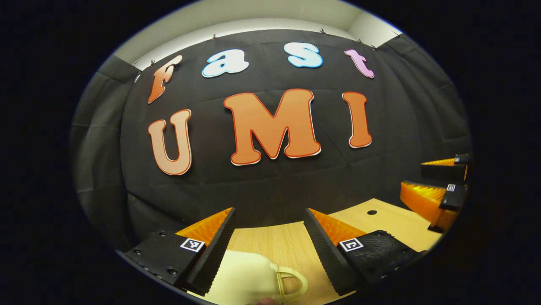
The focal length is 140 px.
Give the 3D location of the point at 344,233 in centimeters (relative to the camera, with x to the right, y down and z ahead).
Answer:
(5.9, 7.0, 7.8)

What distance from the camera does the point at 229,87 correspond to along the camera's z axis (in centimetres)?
51.4

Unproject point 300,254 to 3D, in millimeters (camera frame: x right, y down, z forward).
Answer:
(122, 455, 397)

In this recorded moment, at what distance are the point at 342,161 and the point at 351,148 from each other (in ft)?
0.294

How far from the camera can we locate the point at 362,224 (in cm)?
41.4

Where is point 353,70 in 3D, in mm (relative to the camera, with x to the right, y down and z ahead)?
(491, -567, 532)

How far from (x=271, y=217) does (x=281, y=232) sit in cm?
10.6

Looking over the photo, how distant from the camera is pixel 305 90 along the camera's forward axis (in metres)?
0.531

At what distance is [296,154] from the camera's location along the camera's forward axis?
56.3cm

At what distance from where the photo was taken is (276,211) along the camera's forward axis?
24.17 inches

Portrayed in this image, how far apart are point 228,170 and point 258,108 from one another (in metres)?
0.329

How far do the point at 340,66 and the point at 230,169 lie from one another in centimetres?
86.2

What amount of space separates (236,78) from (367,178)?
2.901ft

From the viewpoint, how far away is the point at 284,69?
0.518 m

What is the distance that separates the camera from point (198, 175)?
0.569 m

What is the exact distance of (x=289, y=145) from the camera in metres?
0.556

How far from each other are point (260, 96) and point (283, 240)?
0.748 meters

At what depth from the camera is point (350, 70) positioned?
20.91 inches
